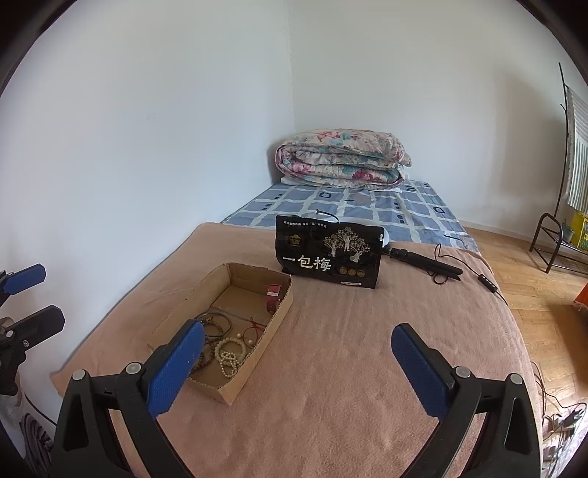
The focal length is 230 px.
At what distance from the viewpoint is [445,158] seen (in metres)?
1.296

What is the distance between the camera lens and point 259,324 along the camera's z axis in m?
0.407

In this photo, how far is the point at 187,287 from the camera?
0.506m

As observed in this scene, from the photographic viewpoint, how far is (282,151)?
3.793 ft

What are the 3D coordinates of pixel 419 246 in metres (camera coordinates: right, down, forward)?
(0.376, -0.029, 0.612)

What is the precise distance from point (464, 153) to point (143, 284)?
6.565ft

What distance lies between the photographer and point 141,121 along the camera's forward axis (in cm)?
42.7

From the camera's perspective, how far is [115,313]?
42.2cm

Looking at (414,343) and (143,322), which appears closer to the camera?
(414,343)

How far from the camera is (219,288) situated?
1.558ft

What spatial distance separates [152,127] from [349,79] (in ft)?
4.604

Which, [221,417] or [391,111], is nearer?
[221,417]

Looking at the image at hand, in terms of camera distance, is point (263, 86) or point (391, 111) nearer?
point (263, 86)

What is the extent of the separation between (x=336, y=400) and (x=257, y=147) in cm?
114.1

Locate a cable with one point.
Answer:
(487, 282)

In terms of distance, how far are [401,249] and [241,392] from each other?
20.18 inches

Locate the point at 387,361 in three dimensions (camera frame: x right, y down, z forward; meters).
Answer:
(0.152, 0.175, 0.325)

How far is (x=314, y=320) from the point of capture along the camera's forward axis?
417 mm
